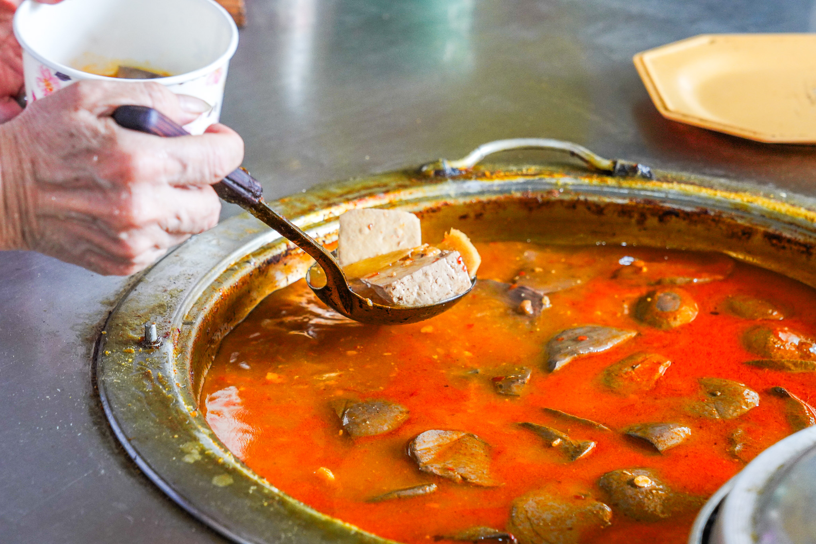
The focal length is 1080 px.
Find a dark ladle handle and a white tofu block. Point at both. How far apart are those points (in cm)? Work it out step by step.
Dark ladle handle: at (233, 187), depth: about 47.1 cm
White tofu block: at (422, 279), depth: about 53.9 cm
Offset in the image plane: about 9.2 cm
Depth offset = 53.9 - 47.1 = 6.8 cm
Distance = sqrt(offset in the image plane^2 + depth offset^2) = sqrt(9.2^2 + 6.8^2) = 11.4 cm
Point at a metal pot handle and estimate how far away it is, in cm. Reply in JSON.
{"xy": [536, 144], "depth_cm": 68.0}
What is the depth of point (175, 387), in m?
0.492
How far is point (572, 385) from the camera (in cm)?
55.4
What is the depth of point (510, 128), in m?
0.733
